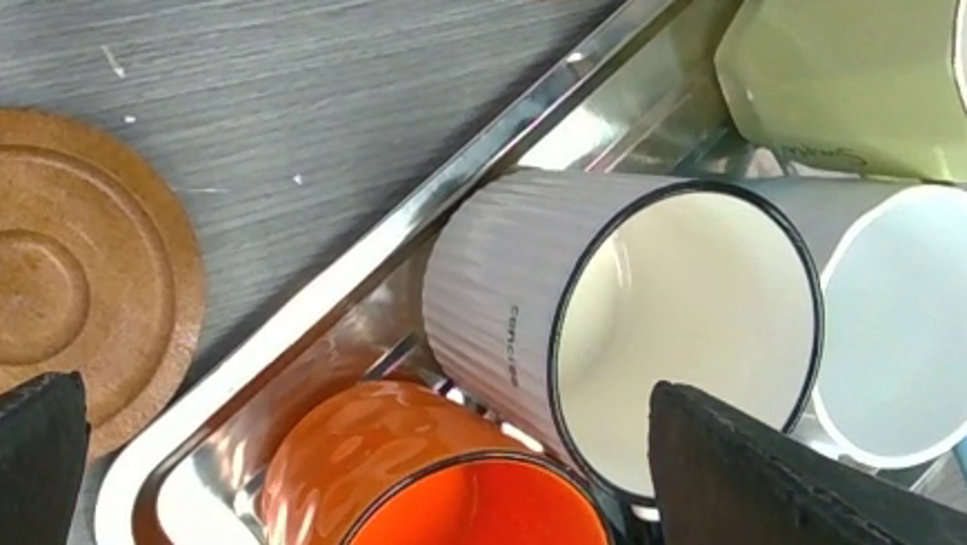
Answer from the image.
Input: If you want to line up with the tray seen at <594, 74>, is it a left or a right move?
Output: Right.
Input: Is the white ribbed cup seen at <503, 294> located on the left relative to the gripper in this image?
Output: No.
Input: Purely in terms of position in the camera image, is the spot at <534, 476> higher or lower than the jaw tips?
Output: Lower.
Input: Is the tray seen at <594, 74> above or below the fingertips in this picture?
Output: Above.
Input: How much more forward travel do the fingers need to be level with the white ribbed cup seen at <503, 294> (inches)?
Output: Around 3.4 in.
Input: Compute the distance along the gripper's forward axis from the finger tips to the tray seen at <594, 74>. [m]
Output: Around 0.190 m.
